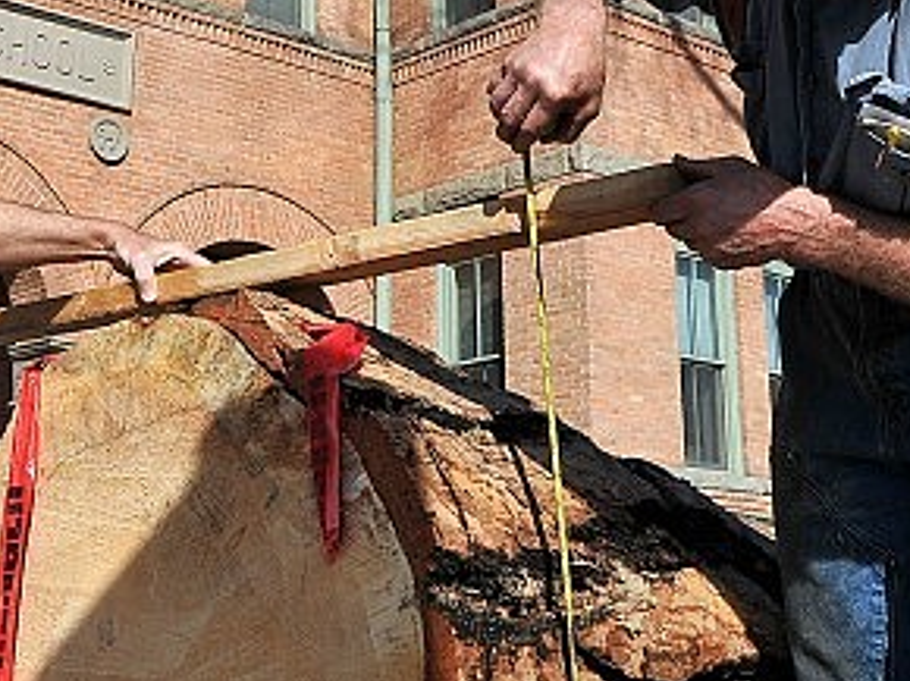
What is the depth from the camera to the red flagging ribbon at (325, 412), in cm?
266.0
